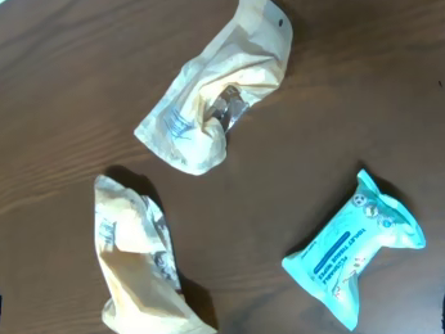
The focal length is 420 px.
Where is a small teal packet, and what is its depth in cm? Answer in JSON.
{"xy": [353, 252], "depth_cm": 36.0}
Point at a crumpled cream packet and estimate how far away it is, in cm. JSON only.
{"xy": [211, 97], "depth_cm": 44.6}
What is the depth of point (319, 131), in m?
0.436
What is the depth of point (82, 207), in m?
0.561
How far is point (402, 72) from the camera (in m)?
0.409
